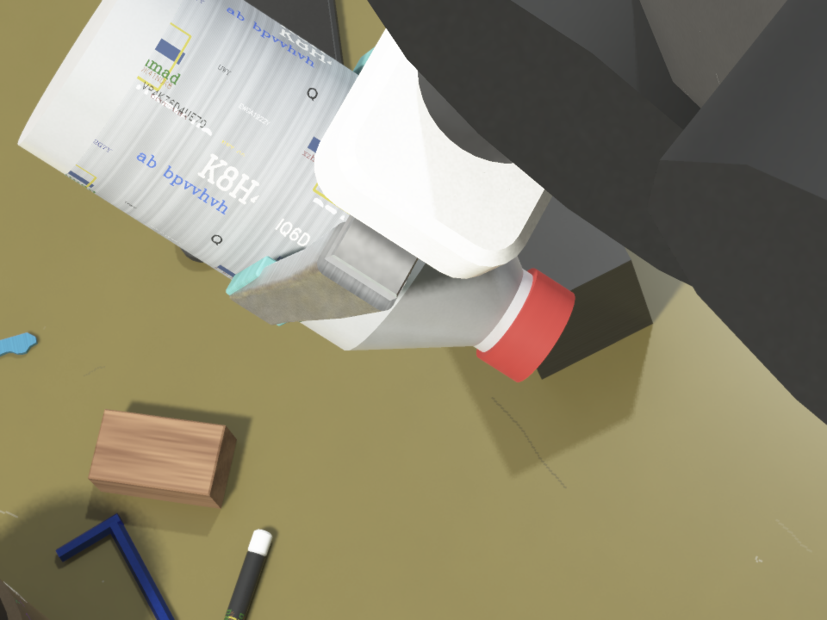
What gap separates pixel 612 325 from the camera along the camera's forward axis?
1.113 m

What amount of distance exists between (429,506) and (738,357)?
5.08 inches

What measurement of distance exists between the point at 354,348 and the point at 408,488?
1.012 ft

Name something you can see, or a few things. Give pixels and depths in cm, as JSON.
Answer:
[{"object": "bottle", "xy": [239, 166], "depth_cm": 79.0}]

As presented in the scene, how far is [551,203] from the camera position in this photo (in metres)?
1.081

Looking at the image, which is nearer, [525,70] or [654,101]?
[654,101]

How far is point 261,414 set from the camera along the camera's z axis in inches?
45.15

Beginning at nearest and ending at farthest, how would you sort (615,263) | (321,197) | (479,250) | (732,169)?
(732,169)
(479,250)
(321,197)
(615,263)

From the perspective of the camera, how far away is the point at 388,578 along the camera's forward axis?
1.114 metres

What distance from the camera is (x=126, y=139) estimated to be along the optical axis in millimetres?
787

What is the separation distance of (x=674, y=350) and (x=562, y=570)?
3.72 inches

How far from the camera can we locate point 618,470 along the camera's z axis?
1.111 meters

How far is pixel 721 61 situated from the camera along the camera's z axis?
454mm

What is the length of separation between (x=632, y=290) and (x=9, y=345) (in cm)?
25.5

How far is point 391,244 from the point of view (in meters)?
0.699

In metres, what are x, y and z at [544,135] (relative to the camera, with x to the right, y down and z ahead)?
(0.025, -0.033, 0.558)

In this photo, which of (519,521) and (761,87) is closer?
(761,87)

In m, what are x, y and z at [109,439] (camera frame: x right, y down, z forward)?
(-0.116, 0.049, 1.135)
